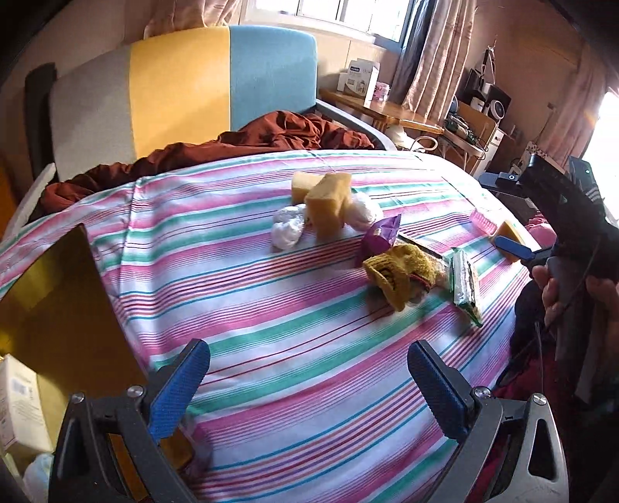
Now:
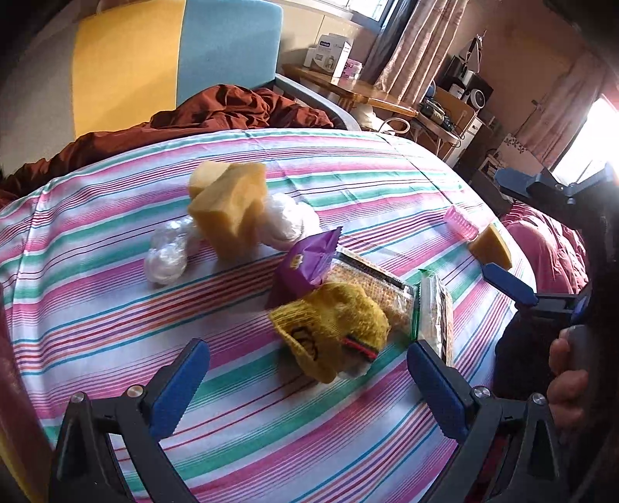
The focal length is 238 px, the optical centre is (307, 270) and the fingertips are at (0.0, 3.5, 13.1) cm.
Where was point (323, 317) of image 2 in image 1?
[397, 262]
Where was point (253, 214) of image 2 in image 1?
[344, 206]
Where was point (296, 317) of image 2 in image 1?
[382, 261]
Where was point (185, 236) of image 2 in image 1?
[302, 216]
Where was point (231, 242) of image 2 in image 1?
[333, 222]
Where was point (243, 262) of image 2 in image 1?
[334, 240]
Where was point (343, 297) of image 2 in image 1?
[407, 251]
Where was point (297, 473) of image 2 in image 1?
[384, 374]
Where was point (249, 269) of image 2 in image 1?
[339, 244]
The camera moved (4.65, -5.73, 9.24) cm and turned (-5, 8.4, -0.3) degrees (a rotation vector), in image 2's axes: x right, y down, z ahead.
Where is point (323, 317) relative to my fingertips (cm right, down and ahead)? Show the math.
Match in image 1: (397, 262)
Lens distortion: small
Corrected for the turn = (397, 262) rotated by (5, -8.4, 0.3) degrees = (359, 242)
Parallax in y = 242 - 317 = -75 px
Pixels from centre = 242 - 270 = -28 px
Depth = (focal length × move down - pixels from centre × move ahead) / parallax = (238 × (-5.73) - (-28) × 9.24) / (-75) = (-1363.74 - (-258.72)) / (-75) = -1105.02 / (-75) = 14.7 cm
Right of the camera = (x - centre x) × depth / focal length = (323 - 307) × 14.7 / 238 = 1.0 cm
Down from the camera = (y - centre y) × depth / focal length = (317 - 270) × 14.7 / 238 = 2.9 cm
From the fingertips = (right, down, depth) - fingertips = (1.0, 2.9, 14.7) - (0.0, 3.5, 13.1) = (1.0, -0.6, 1.6) cm
Would closing now pinch that exact spot? no
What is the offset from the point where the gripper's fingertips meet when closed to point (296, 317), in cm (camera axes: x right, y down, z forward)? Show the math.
Match in image 1: (382, 261)
Lens distortion: small
Corrected for the turn = (382, 261) rotated by (5, -8.4, 0.3) degrees = (346, 241)
Parallax in y = 241 - 317 = -76 px
Pixels from centre = 241 - 270 = -29 px
Depth = (focal length × move down - pixels from centre × move ahead) / parallax = (238 × (-5.73) - (-29) × 9.24) / (-76) = (-1363.74 - (-267.96)) / (-76) = -1095.78 / (-76) = 14.4 cm
Right of the camera = (x - centre x) × depth / focal length = (296 - 307) × 14.4 / 238 = -0.7 cm
Down from the camera = (y - centre y) × depth / focal length = (317 - 270) × 14.4 / 238 = 2.8 cm
From the fingertips = (right, down, depth) - fingertips = (-0.7, 2.8, 14.4) - (0.0, 3.5, 13.1) = (-0.7, -0.7, 1.3) cm
Would closing now pinch that exact spot? maybe
